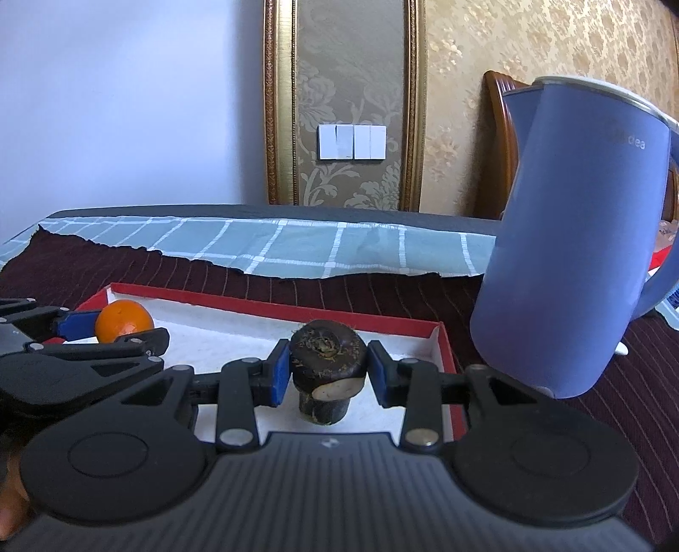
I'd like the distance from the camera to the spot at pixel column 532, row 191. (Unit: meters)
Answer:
0.184
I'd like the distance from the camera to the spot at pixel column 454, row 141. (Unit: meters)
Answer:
0.840
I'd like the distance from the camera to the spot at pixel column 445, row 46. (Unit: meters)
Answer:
0.696
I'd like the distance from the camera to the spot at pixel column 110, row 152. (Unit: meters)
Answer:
0.737
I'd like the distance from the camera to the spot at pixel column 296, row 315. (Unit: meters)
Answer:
0.247
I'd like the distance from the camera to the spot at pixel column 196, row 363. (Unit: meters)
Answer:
0.230
